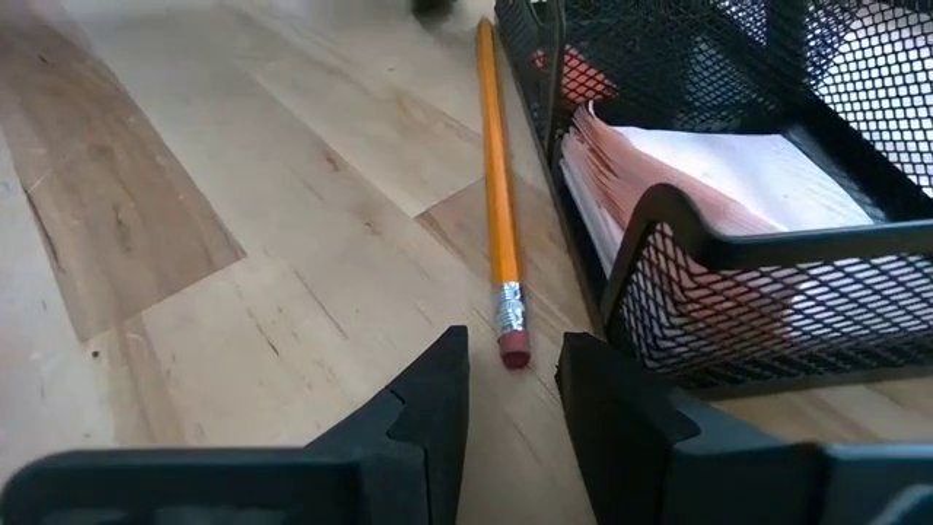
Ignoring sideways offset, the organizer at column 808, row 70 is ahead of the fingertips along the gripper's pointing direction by 7.2 cm.
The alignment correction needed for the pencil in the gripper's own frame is 0.4 cm to the left and 1.9 cm up.
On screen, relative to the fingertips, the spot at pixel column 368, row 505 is lower.
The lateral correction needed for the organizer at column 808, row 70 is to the right.
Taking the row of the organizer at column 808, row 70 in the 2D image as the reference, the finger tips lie below it.
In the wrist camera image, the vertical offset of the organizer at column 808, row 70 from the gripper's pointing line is 6.1 cm up.
